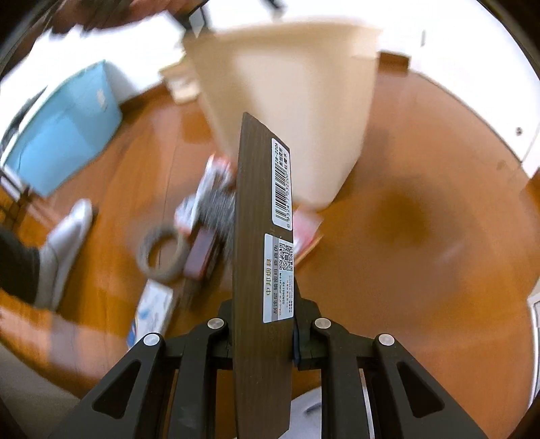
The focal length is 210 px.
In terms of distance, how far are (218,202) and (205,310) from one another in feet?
0.528

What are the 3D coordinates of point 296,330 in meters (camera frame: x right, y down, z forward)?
(0.011, 0.044, 0.083)

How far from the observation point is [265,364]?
0.222ft

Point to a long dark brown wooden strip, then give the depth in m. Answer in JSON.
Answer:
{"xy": [253, 236], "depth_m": 0.078}

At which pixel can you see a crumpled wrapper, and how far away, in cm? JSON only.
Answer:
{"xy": [209, 188], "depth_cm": 33.0}

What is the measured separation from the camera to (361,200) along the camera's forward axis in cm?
31.7

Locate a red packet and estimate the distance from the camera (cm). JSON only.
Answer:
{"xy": [307, 233], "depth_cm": 25.8}

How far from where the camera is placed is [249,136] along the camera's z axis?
87mm

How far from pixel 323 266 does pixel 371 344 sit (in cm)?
20.4

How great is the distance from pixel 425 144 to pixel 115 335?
76.8 centimetres

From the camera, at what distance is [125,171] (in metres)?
0.471

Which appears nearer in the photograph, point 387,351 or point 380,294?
point 387,351

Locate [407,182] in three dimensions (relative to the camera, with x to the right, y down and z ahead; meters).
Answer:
(0.262, -0.090, 0.325)

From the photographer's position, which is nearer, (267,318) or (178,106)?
(267,318)

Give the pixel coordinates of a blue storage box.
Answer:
(64,131)

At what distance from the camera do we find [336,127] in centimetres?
19.5

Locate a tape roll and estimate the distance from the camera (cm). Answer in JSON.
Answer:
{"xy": [162, 255], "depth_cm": 31.0}

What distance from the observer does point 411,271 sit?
0.243 metres

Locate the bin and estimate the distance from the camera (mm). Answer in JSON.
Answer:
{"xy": [287, 111], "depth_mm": 197}

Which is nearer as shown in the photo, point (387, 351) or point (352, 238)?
point (387, 351)

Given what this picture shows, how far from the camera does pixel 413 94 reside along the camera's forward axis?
548 millimetres

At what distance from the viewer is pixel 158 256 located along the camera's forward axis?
1.017ft

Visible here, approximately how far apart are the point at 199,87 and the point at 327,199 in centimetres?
25.4
